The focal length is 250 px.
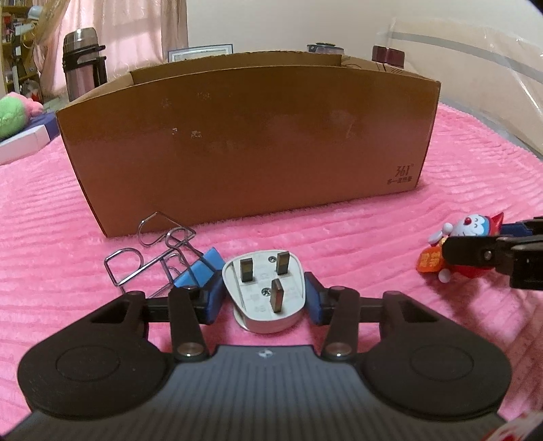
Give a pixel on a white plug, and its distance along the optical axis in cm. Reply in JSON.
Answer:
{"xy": [263, 298], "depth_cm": 13.0}

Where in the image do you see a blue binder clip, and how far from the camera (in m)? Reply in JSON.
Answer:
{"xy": [203, 268], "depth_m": 0.162}

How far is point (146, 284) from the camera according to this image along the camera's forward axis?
0.166 metres

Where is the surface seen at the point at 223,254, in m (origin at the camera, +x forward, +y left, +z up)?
(0.191, 0.032, -0.030)

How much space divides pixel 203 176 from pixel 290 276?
0.102m

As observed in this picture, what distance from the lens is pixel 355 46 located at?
1252 millimetres

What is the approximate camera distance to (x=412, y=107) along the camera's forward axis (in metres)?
0.186

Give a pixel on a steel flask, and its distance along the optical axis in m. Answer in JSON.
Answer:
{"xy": [81, 60], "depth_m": 0.429}

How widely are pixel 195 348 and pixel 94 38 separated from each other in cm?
76.4

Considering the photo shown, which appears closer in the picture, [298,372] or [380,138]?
[298,372]

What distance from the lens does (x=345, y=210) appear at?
0.759 ft

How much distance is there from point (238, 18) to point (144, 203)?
1.328m

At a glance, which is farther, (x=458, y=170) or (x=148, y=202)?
(x=458, y=170)

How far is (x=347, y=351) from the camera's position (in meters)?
0.058

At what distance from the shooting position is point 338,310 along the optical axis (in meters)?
0.083

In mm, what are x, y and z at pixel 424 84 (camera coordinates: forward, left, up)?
(173, -144, 118)

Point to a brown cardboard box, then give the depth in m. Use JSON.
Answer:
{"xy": [244, 142], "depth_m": 0.179}

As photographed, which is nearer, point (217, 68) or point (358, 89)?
point (358, 89)

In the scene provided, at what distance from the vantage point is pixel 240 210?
0.717 ft

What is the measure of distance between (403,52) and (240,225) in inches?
30.96

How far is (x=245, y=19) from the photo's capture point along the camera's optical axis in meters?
1.045
